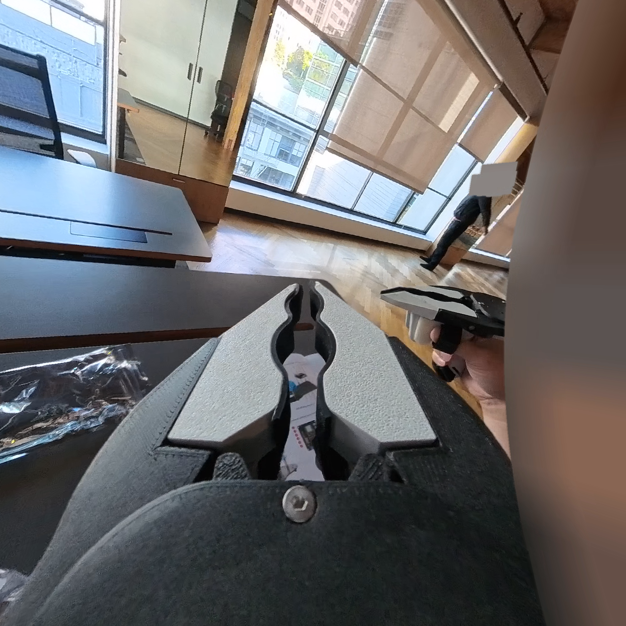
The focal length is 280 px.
**I'm trying to tell which is farther from the camera, the surface at x=321, y=216 or the surface at x=382, y=29.
[A] the surface at x=382, y=29
[B] the surface at x=321, y=216**
B

**Does the surface at x=249, y=104 or the surface at x=203, y=374 sit farther from the camera?
[A] the surface at x=203, y=374
[B] the surface at x=249, y=104**
B

**i need the depth for the surface at x=478, y=18
[A] 298 cm
[B] 591 cm**
A

**What's the depth to the surface at x=75, y=374?
[A] 50 cm
[B] 88 cm
[C] 16 cm
[D] 29 cm**
D

**Please tell me the depth of the surface at x=348, y=59 as seen from the camera.
[A] 610 cm
[B] 299 cm**
B

